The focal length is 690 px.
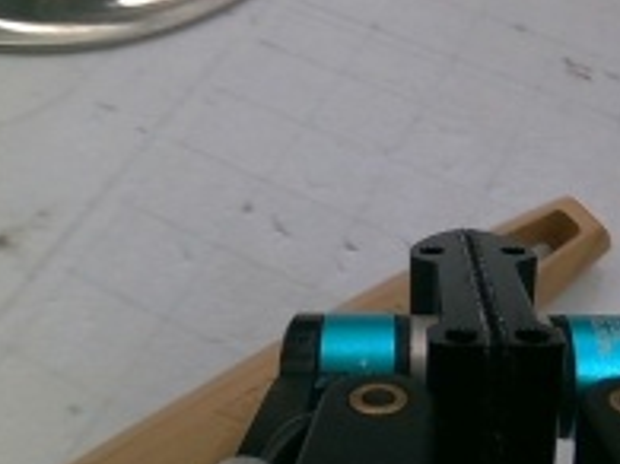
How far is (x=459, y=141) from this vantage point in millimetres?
166

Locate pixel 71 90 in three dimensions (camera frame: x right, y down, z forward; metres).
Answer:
(-0.058, -0.035, 0.180)

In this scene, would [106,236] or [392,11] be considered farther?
[392,11]

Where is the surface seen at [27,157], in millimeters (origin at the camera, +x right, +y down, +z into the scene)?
(-64, -17, 168)

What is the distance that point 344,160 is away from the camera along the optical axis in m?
0.164

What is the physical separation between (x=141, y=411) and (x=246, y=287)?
0.104 feet

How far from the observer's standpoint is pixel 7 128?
0.568 ft

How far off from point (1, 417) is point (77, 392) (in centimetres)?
1.4

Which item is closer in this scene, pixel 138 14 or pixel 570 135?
pixel 570 135

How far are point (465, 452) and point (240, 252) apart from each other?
0.282 ft

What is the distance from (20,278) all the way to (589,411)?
12.2cm

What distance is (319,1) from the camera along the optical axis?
19.7 cm

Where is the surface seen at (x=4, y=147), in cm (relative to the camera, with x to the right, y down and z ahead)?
(-7.0, -1.9, 17.0)

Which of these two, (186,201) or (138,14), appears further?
(138,14)

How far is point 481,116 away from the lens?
0.171 metres

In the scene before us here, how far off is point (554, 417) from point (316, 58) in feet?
0.438

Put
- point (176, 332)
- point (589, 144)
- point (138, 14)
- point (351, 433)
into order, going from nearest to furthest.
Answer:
point (351, 433) → point (176, 332) → point (589, 144) → point (138, 14)

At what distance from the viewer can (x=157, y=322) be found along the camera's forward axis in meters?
0.142

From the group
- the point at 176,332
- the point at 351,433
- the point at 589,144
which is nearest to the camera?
the point at 351,433

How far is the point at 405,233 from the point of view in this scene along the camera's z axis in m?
0.152

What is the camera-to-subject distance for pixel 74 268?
0.150 meters

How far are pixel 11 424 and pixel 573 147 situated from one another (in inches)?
5.33

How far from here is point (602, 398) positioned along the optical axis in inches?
2.54
